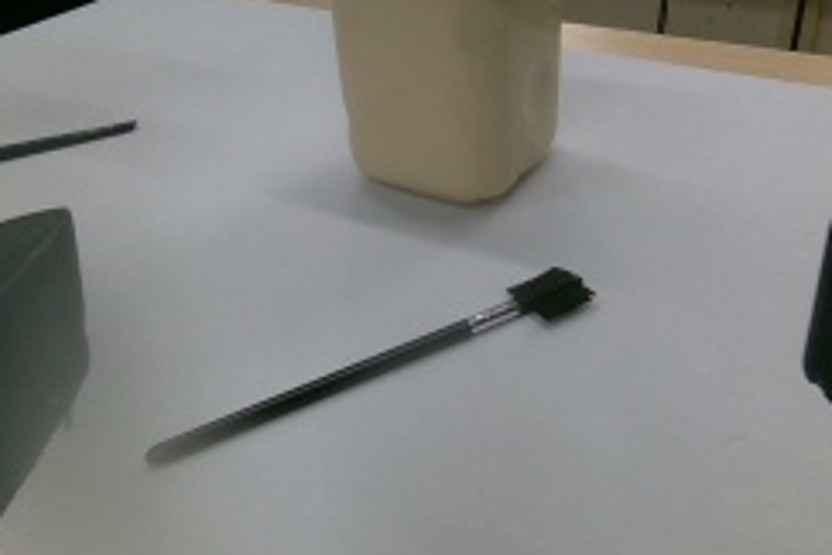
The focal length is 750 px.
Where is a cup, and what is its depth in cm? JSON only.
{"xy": [446, 56], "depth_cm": 29.4}
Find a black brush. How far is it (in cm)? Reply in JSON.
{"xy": [371, 368], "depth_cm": 25.3}
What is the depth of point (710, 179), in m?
0.337
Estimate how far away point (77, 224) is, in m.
0.357
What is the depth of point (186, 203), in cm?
36.2
